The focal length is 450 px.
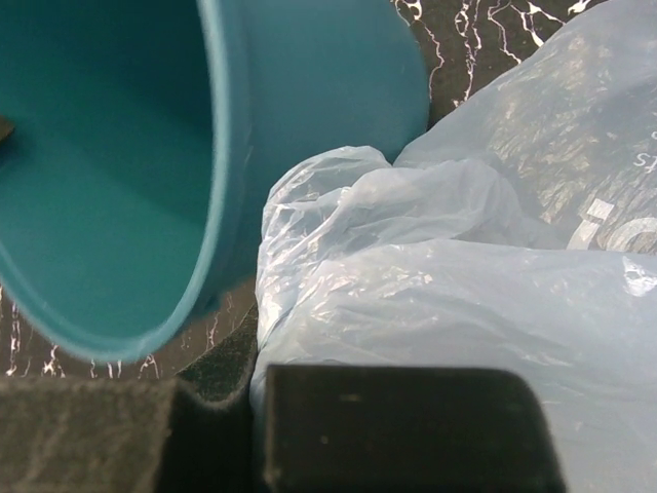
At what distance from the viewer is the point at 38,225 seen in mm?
278

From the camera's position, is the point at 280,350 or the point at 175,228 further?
the point at 175,228

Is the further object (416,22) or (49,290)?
(416,22)

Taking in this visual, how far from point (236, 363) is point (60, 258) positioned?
0.24 metres

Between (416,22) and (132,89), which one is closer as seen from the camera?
(132,89)

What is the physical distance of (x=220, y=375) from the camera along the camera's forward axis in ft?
0.26

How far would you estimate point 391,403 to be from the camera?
0.03 metres

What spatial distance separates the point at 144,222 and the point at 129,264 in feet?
0.12

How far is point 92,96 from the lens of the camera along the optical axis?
302 mm

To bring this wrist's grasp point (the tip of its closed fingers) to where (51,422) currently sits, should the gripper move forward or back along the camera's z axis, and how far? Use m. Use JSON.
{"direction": "back", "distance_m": 0.119}

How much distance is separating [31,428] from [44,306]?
0.27m

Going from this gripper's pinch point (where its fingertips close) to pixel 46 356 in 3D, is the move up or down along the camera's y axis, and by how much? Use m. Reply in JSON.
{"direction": "down", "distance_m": 0.127}

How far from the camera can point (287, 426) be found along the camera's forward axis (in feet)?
0.10

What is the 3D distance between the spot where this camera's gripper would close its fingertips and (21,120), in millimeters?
249

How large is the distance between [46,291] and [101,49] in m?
0.17

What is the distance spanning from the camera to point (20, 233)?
27.2 centimetres

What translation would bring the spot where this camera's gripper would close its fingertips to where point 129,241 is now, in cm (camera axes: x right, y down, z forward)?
(-11.6, -2.2, 14.3)

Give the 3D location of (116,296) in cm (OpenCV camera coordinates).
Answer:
(-13.0, 3.0, 26.3)

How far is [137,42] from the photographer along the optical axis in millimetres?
303

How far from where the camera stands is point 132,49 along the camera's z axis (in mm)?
305

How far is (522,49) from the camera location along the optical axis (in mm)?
397

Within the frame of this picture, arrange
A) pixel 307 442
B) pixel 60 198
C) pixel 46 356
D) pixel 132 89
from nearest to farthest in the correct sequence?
pixel 307 442
pixel 60 198
pixel 132 89
pixel 46 356

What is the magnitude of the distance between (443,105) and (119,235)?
0.30 m

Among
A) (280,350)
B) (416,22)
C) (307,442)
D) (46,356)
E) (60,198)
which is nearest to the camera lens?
(307,442)

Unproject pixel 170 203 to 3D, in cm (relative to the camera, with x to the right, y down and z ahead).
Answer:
(-11.3, -3.1, 31.3)

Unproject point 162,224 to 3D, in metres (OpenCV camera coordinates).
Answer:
(-0.116, -0.015, 0.304)
